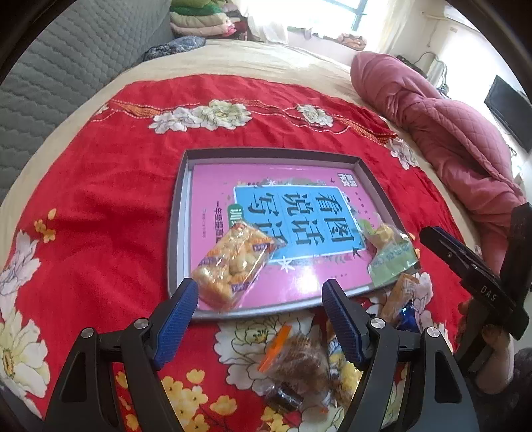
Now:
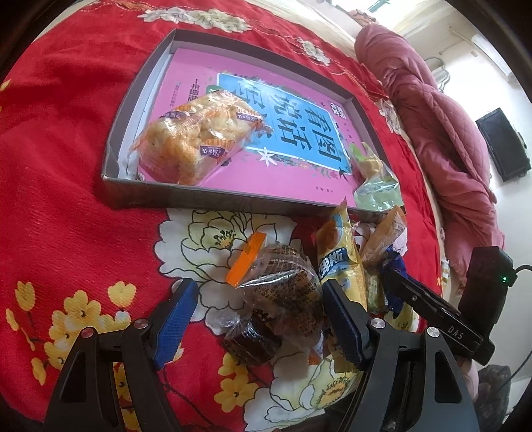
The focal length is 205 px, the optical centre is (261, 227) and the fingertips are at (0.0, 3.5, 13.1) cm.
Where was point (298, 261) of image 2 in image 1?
[307, 350]
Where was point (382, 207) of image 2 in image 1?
[396, 272]
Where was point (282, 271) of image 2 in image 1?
[296, 358]
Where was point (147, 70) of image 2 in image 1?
[176, 208]
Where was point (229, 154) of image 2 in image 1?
[255, 277]
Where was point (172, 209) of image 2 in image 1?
[221, 323]
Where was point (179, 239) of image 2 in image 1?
[229, 340]
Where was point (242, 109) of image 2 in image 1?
[256, 239]
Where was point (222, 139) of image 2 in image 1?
[245, 274]
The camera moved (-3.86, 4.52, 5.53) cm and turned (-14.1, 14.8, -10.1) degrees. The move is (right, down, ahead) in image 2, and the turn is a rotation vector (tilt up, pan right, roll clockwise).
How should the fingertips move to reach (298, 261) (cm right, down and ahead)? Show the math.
Match in image 1: (307, 350)
Lens distortion: significant, but it mostly cancels in the depth
With the camera's turn undone = (307, 350) rotated by (14.1, -14.8, 10.1) degrees = (236, 289)
Disparity in x = 236 - 298 = -62 px
Pixels from centre = 236 - 261 = -25 px
Depth = (focal length × move right - pixels from centre × move ahead) / disparity = (205 × (-3.86) - (-25) × 5.53) / (-62) = (-791.3 - (-138.25)) / (-62) = -653.05 / (-62) = 10.5 cm
Right of the camera = (x - centre x) × depth / focal length = (298 - 261) × 10.5 / 205 = 1.9 cm
Down from the camera = (y - centre y) × depth / focal length = (261 - 227) × 10.5 / 205 = 1.7 cm
Offset = (right, down, depth) - fingertips = (1.9, 1.7, 10.5) - (0.0, 3.5, 13.1) = (1.9, -1.8, -2.6) cm
Is that point where the fingertips would close? no
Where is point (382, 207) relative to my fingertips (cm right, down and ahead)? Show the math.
Match in image 1: (396, 272)
Lens distortion: too large to triangulate
Depth ≈ 20.9 cm
Right of the camera ≈ 14.1 cm
Down from the camera ≈ -2.4 cm
Offset = (right, down, depth) - fingertips = (14.1, -2.4, 20.9) - (0.0, 3.5, 13.1) = (14.1, -5.9, 7.8) cm
Is that point where the fingertips would close? no
